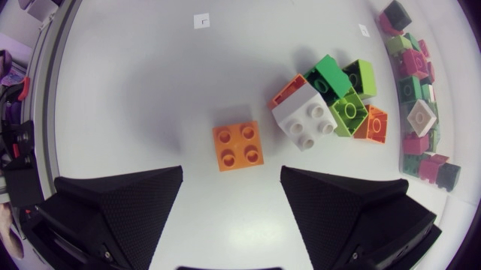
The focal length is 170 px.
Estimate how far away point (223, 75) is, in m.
0.138
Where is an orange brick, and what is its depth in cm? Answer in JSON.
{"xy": [237, 146], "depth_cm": 11.6}
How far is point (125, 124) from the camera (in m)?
0.134
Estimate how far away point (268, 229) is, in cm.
13.3
